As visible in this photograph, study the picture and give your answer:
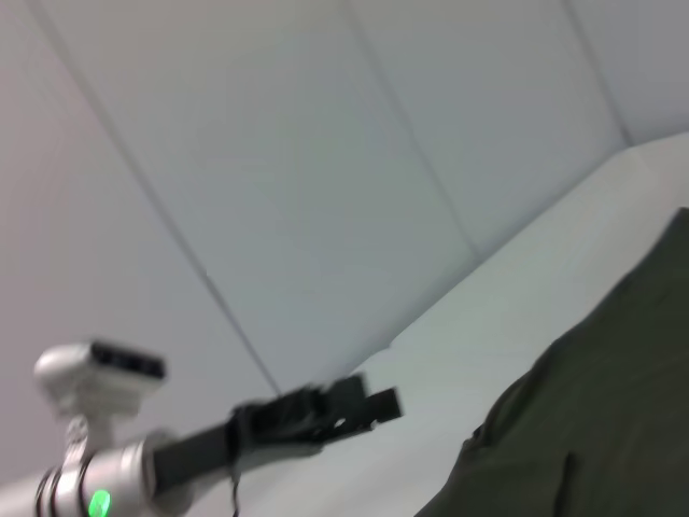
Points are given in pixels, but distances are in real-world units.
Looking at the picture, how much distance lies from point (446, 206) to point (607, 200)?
234mm

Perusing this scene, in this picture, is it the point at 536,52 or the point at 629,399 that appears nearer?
the point at 629,399

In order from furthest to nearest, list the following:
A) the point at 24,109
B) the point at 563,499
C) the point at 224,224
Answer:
the point at 224,224 → the point at 24,109 → the point at 563,499

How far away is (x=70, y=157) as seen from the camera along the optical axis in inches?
30.50

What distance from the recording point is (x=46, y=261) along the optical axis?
763 millimetres

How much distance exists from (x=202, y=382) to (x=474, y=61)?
64.0 centimetres

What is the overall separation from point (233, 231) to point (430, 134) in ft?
1.142

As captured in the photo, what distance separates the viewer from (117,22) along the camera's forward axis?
2.611 ft

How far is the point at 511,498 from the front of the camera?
46.8 centimetres

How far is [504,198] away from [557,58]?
10.24 inches

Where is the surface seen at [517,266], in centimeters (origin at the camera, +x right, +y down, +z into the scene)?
(23.6, 0.7, 92.7)

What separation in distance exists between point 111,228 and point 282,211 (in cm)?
22.2

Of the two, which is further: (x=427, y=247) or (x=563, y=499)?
(x=427, y=247)

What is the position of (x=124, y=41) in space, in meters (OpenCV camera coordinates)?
(-0.275, -0.267, 0.800)

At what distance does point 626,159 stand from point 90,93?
2.728ft

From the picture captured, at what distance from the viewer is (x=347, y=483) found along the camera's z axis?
0.641m

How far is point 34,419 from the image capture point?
2.477 ft

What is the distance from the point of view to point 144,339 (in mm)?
812

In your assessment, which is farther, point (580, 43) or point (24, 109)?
point (580, 43)

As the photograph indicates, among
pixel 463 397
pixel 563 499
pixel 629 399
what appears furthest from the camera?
pixel 463 397

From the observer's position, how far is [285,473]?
0.741 metres

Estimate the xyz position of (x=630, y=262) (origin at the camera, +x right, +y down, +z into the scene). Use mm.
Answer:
(313, 1, 736)

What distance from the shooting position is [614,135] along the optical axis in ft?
3.817
